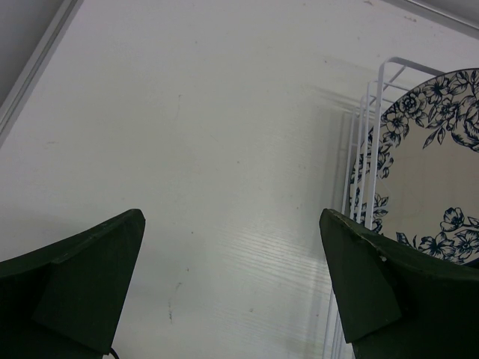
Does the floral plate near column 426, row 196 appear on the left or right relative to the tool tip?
right
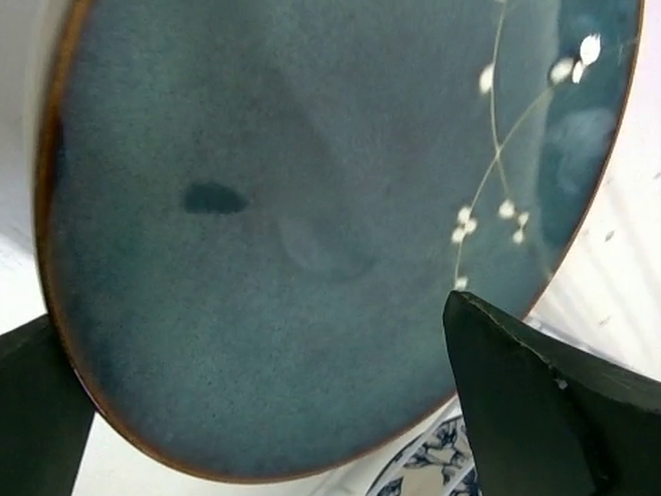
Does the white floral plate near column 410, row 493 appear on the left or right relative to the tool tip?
right
